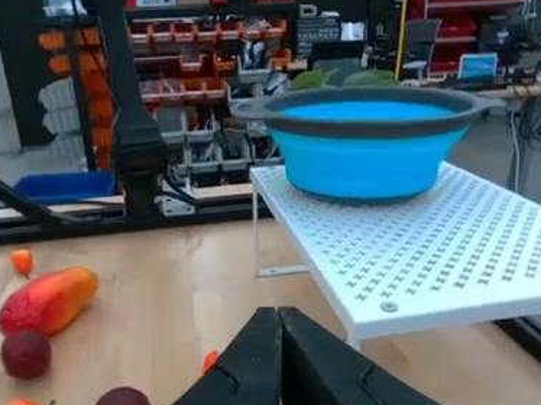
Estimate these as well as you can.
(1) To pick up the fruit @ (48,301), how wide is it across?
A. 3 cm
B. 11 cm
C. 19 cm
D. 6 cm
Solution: D.
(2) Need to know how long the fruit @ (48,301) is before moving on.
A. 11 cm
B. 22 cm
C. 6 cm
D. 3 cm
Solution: A.
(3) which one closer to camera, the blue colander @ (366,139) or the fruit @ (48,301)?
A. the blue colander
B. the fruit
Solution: A.
